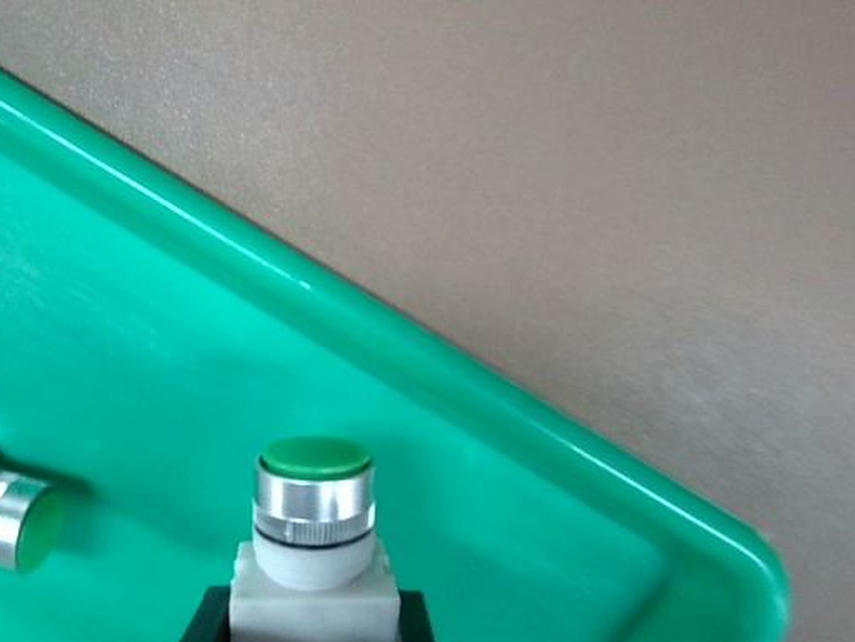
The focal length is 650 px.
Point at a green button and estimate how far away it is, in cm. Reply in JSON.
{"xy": [304, 457], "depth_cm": 14.3}
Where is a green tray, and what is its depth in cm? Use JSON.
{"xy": [34, 292], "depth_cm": 19.0}
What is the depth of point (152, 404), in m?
0.196
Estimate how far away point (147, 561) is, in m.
0.209
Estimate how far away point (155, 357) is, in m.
0.192
